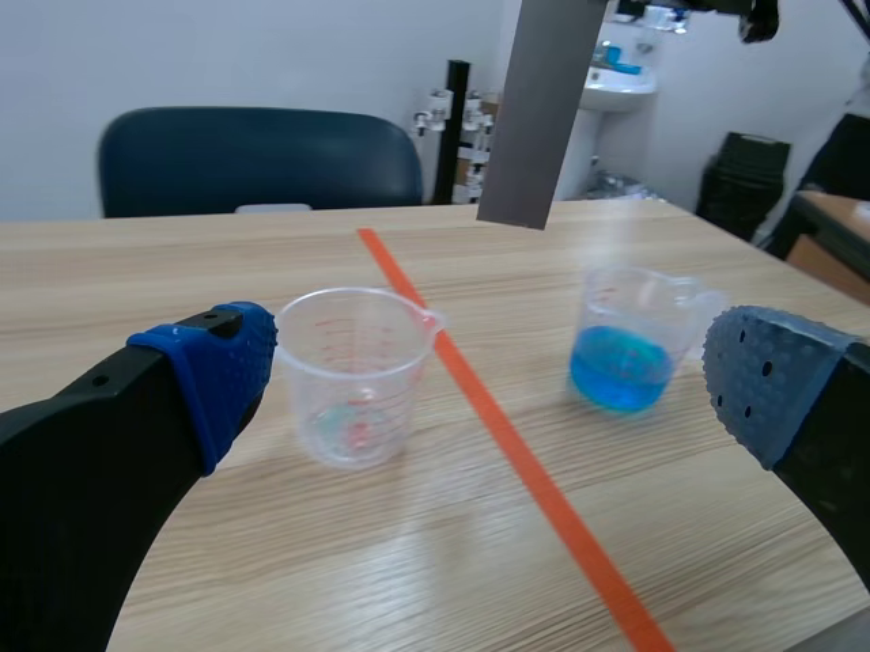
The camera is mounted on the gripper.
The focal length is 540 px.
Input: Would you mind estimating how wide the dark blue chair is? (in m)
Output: 0.132
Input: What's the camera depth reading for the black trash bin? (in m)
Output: 2.312
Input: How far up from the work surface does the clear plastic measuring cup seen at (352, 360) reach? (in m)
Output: 0.088
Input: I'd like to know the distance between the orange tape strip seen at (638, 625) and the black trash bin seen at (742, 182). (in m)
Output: 2.513
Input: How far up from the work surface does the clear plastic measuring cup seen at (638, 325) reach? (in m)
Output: 0.084
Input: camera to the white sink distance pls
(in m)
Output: 2.339
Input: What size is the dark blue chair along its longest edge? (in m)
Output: 0.428
